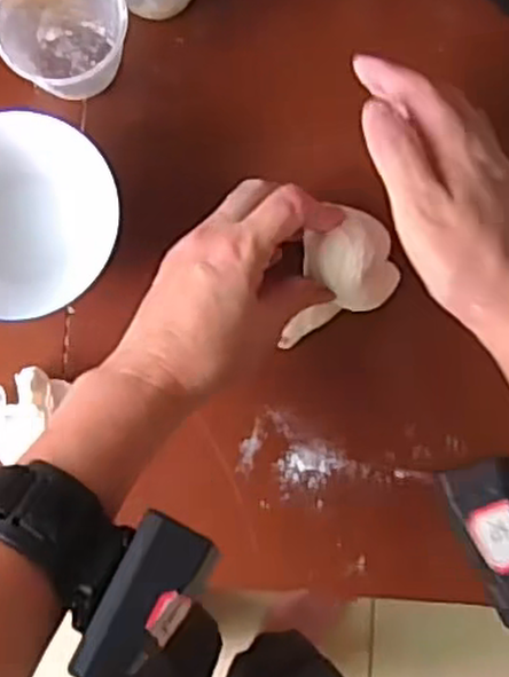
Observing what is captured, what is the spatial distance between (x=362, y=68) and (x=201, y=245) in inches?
4.78

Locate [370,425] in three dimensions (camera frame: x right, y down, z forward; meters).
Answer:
(0.064, 0.048, 0.489)

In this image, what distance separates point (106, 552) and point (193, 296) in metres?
0.122

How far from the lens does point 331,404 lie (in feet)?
1.593

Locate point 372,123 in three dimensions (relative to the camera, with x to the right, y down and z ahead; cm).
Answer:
(5.4, -10.0, 39.0)

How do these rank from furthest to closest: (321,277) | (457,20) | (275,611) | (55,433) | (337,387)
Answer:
(275,611) → (457,20) → (337,387) → (321,277) → (55,433)

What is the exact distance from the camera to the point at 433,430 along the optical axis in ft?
1.614

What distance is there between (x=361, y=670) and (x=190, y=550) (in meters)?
0.998

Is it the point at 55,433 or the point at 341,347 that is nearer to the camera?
the point at 55,433

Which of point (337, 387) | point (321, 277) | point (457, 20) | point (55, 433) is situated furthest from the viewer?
point (457, 20)

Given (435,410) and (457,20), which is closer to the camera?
(435,410)

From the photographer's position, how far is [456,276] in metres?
0.370

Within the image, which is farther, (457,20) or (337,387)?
(457,20)

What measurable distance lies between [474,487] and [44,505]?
0.172 metres

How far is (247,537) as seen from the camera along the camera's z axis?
477 millimetres

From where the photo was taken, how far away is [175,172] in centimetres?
49.8

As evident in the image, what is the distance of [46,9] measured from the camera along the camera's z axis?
472 millimetres

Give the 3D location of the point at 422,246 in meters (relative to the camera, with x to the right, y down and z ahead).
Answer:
(0.073, -0.041, 0.375)

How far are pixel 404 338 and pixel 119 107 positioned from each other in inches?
8.46

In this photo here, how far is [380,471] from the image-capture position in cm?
48.5

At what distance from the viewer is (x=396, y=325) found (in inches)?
19.11

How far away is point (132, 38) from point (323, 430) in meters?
0.256

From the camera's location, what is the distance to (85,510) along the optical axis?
34.2 cm
